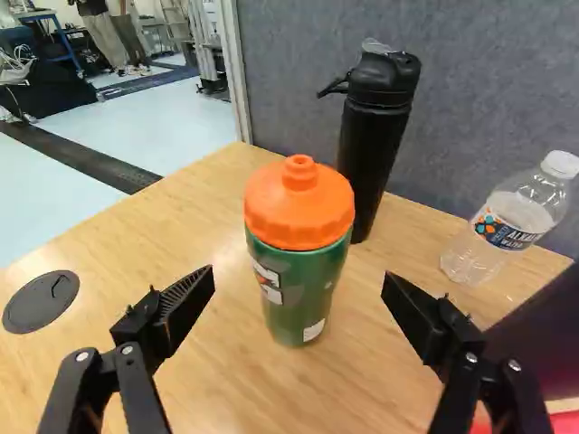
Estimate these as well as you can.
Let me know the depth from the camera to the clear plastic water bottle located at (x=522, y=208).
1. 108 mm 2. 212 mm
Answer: 2
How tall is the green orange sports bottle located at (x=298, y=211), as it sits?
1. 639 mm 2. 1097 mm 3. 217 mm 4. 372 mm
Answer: 3
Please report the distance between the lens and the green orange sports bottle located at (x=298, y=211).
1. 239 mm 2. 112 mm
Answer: 2
